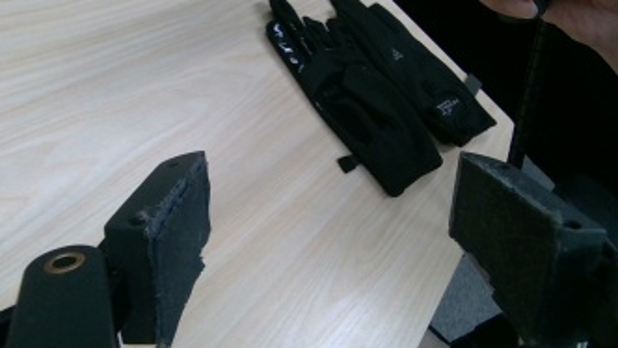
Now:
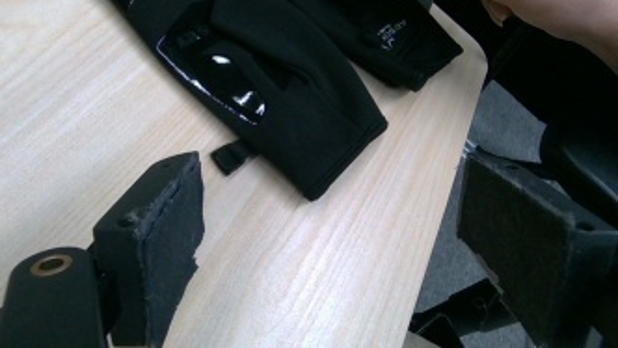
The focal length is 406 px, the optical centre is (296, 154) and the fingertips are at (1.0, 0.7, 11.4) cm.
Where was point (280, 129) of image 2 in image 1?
[377, 152]
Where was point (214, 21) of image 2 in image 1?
[343, 84]
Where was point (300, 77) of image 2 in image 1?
[390, 123]
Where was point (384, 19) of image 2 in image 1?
[446, 96]
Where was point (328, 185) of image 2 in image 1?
[403, 190]
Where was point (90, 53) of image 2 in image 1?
[277, 93]
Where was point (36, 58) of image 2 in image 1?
[253, 92]
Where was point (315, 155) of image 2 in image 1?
[397, 170]
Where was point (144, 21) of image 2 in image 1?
[305, 79]
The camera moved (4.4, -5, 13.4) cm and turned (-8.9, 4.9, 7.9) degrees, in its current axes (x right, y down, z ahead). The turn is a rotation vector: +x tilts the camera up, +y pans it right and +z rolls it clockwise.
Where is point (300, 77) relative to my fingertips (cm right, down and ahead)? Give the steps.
Match in image 1: (390, 123)
Lens distortion: small
With the camera's turn undone = (390, 123) rotated by (8.9, -4.9, -7.9) degrees = (347, 49)
Disparity in x = 347 - 300 = 47 px
Pixels from centre = 347 - 296 = 51 px
Depth = (focal length * move right - pixels from centre * move ahead) / disparity = (406 * 4.4 - 51 * 13.4) / 47 = (1786.4 - 683.4) / 47 = 1103 / 47 = 23.5 cm
Right of the camera = (x - centre x) * depth / focal length = (300 - 296) * 23.5 / 406 = 0.2 cm
Down from the camera = (y - centre y) * depth / focal length = (77 - 154) * 23.5 / 406 = -4.5 cm
From the fingertips = (right, down, depth) - fingertips = (0.2, -4.5, 23.5) - (1.0, 0.7, 11.4) = (-0.8, -5.2, 12.1) cm
Would closing now pinch that exact spot? no
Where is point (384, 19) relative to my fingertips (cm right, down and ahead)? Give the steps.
Match in image 1: (446, 96)
Lens distortion: small, but the point shifts too little to triangulate reliably
Estimated depth: about 28.8 cm
Right of the camera = (x - centre x) * depth / focal length = (384 - 296) * 28.8 / 406 = 6.2 cm
Down from the camera = (y - centre y) * depth / focal length = (19 - 154) * 28.8 / 406 = -9.6 cm
From the fingertips = (right, down, depth) - fingertips = (6.2, -9.6, 28.8) - (1.0, 0.7, 11.4) = (5.2, -10.3, 17.4) cm
Would closing now pinch that exact spot? no
